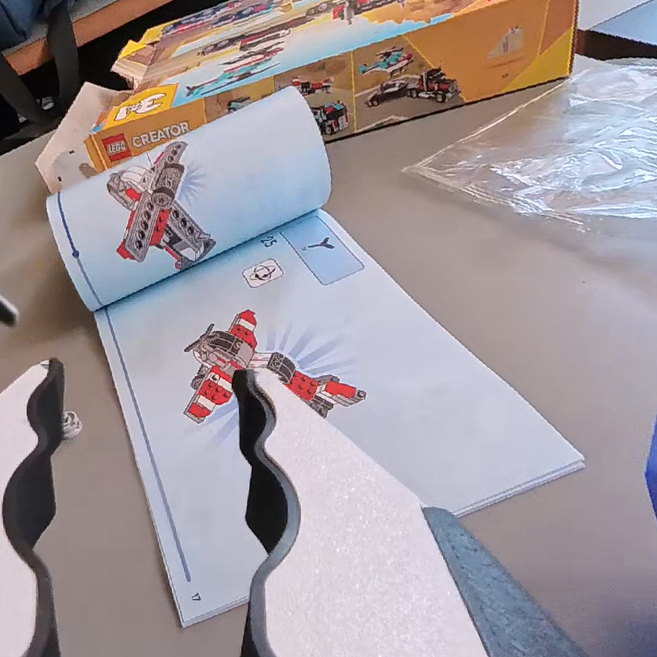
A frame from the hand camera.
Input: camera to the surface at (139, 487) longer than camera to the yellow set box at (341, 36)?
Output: nope
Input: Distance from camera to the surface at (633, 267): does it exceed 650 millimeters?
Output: nope
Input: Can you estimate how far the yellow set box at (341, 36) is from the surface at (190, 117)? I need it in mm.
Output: 92 millimeters
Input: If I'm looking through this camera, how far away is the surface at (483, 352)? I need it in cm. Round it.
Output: 25 centimeters
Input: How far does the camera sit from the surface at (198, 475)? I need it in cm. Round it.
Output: 23 centimeters
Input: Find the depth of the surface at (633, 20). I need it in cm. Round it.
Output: 44 centimeters
